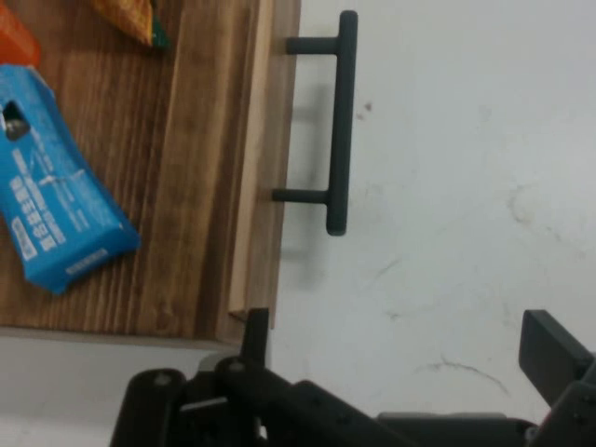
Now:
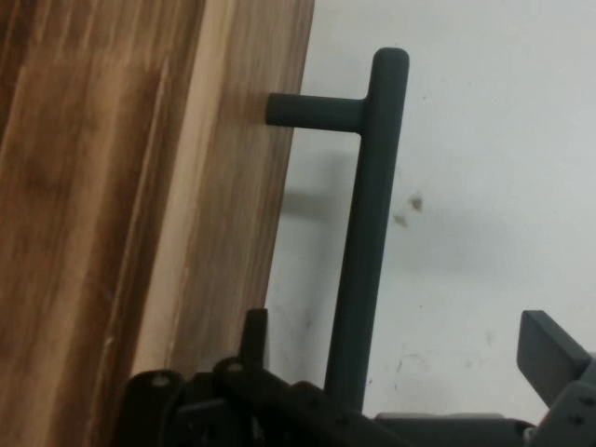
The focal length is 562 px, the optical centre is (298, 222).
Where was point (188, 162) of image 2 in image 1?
[261, 50]
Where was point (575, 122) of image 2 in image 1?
[450, 56]
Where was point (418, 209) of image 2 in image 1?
[369, 109]
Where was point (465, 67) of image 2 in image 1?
[388, 32]
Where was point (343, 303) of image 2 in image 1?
[335, 129]
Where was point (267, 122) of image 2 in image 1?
[287, 53]
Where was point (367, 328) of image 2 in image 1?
[348, 141]
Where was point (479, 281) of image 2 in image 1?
[406, 143]
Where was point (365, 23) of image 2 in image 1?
[330, 13]
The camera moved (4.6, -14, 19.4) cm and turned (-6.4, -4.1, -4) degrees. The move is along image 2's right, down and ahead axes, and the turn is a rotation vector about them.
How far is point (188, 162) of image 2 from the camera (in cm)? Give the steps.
Same point in image 1: (261, 50)
Lens distortion: small
Corrected for the turn = (261, 50) rotated by (6.4, 4.1, 4) degrees = (315, -22)
Parallax in y = -22 − 162 = -184 px
Pixels from centre = -22 − 222 = -244 px
Depth = (focal length × move down − pixels from centre × move ahead) / parallax = (562 × (-14) − (-244) × 19.4) / (-184) = (-7868 − (-4733.6)) / (-184) = -3134.4 / (-184) = 17.0 cm
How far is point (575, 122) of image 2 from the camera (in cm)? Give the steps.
Same point in image 1: (450, 56)
Lens distortion: small
Corrected for the turn = (450, 56) rotated by (6.4, 4.1, 4) degrees = (516, -6)
Parallax in y = -6 − 122 = -128 px
Pixels from centre = -6 − 222 = -228 px
Depth = (focal length × move down − pixels from centre × move ahead) / parallax = (562 × (-14) − (-228) × 19.4) / (-128) = (-7868 − (-4423.2)) / (-128) = -3444.8 / (-128) = 26.9 cm
